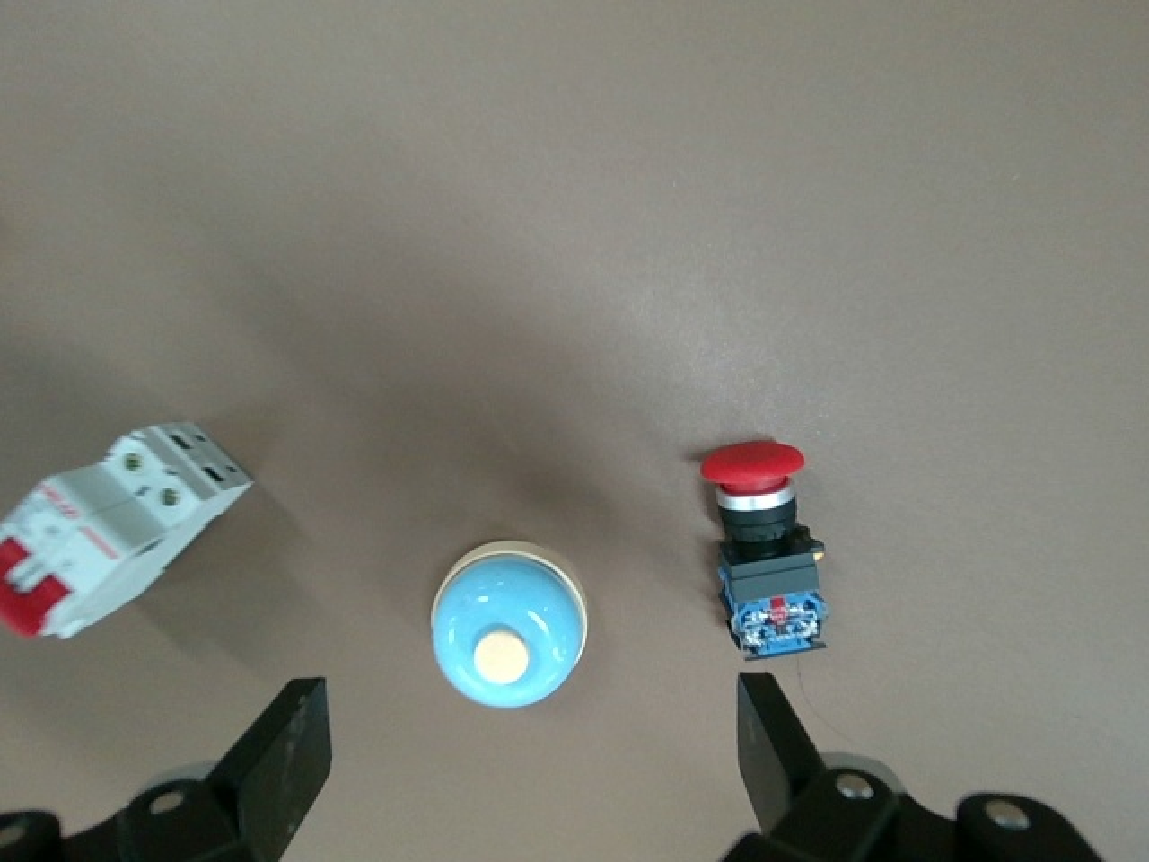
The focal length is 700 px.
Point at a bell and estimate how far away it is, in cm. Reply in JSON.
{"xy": [510, 625], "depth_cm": 25.5}
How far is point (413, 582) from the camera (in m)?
0.292
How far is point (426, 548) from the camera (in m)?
0.290
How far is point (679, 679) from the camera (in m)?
0.295
